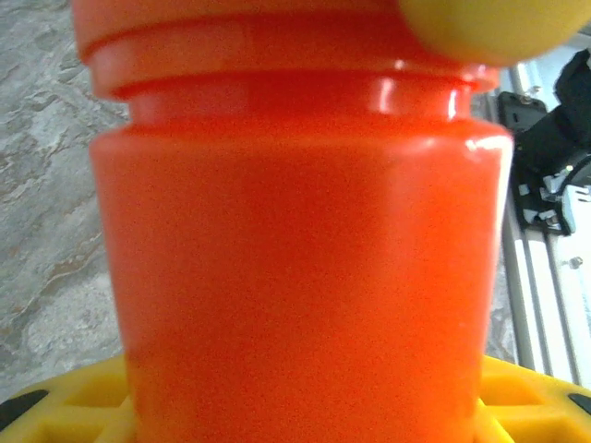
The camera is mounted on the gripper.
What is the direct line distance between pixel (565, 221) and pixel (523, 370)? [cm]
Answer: 42.7 centimeters
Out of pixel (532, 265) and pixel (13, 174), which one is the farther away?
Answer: pixel (532, 265)
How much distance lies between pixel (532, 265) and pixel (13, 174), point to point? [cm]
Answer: 50.9 centimeters
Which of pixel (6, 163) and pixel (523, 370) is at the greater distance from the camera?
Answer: pixel (6, 163)
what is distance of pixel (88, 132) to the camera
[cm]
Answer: 34.0 centimeters
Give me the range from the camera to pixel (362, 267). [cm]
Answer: 4.7 centimeters
